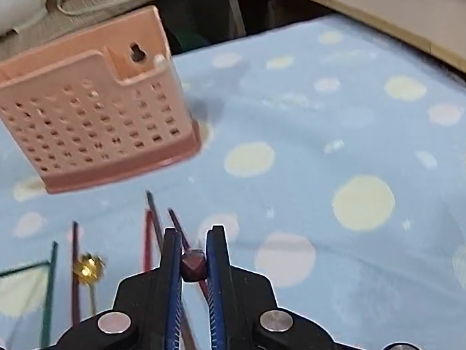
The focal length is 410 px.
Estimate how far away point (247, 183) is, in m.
0.373
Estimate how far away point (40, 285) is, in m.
0.347
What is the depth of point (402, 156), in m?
0.338
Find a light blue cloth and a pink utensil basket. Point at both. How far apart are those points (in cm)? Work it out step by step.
Light blue cloth: at (356, 175), depth ≈ 34.0 cm
Pink utensil basket: at (94, 106), depth ≈ 37.8 cm
Gap in the image plane ≈ 24.3 cm
Depth gap = 37.8 - 34.0 = 3.8 cm
Straight-line distance = √(gap in the image plane² + depth gap²) = √(24.3² + 3.8²) = 24.6 cm
